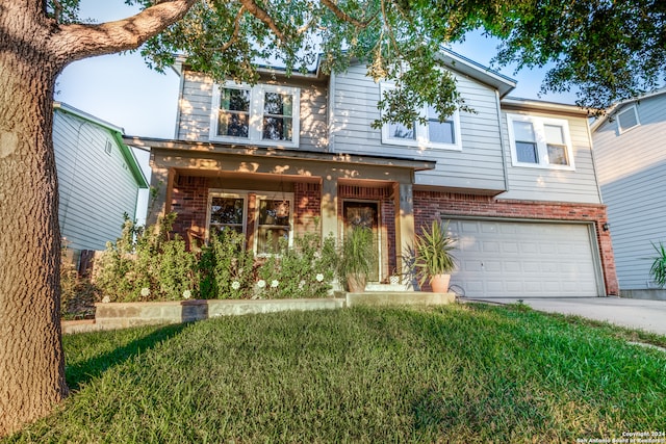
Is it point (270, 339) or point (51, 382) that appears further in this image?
point (270, 339)

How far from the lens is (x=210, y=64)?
609 centimetres

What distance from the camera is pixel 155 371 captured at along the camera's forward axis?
250 centimetres

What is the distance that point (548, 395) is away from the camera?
83.7 inches

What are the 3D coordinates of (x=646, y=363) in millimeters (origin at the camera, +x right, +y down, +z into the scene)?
(2556, 1153, 2742)

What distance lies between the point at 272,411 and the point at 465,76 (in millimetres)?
9593

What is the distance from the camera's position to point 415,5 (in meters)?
4.75

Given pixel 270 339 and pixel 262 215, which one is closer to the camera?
pixel 270 339

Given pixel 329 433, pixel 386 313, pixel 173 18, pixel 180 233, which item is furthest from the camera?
pixel 180 233

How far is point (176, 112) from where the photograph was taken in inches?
307

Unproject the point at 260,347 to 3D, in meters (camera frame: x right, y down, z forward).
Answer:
(-0.65, 1.13, 3.02)

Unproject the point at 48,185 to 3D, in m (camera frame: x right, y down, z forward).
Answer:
(-1.75, -0.22, 2.06)

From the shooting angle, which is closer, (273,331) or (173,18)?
(173,18)

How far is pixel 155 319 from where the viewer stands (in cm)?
444

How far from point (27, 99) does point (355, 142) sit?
258 inches

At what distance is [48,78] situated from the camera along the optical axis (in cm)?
212

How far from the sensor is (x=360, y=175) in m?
6.66

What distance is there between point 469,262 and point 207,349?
23.5ft

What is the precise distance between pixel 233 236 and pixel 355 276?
6.81ft

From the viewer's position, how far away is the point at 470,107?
29.1ft

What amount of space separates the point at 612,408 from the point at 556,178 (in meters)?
8.82

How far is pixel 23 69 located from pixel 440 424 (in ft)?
10.3

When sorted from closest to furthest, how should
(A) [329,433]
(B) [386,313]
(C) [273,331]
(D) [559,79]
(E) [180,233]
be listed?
(A) [329,433], (C) [273,331], (B) [386,313], (D) [559,79], (E) [180,233]
